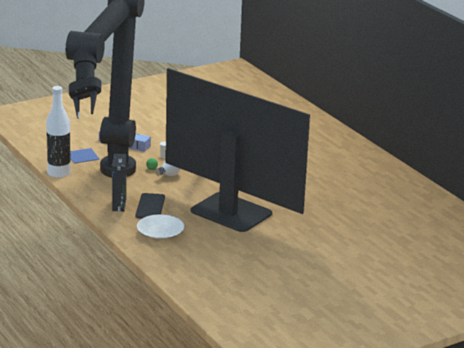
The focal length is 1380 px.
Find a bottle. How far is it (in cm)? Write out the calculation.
Pixel: (58, 138)
Edges: (57, 86), (59, 176)
Span in pixels = √((59 - 57)² + (176 - 86)²) = 90 px
True span ≈ 30.6 cm
Depth = focal length × true span / span in pixels = 1380 × 30.6 / 90 = 469.2 cm
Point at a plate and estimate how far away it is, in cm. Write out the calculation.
Pixel: (160, 226)
Edges: (137, 226), (183, 226)
Span in pixels = 183 - 137 = 46 px
True span ≈ 14.1 cm
Depth = focal length × true span / span in pixels = 1380 × 14.1 / 46 = 423.0 cm
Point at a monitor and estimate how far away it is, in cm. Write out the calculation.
Pixel: (236, 148)
Edges: (229, 228), (238, 90)
Span in pixels = √((238 - 229)² + (228 - 90)²) = 138 px
True span ≈ 43.0 cm
Depth = focal length × true span / span in pixels = 1380 × 43.0 / 138 = 430.0 cm
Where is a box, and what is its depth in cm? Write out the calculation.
Pixel: (119, 182)
Edges: (119, 154), (119, 211)
Span in pixels = 211 - 154 = 57 px
True span ≈ 17.9 cm
Depth = focal length × true span / span in pixels = 1380 × 17.9 / 57 = 433.4 cm
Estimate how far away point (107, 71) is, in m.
7.330
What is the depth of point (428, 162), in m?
4.578
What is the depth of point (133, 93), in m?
5.145
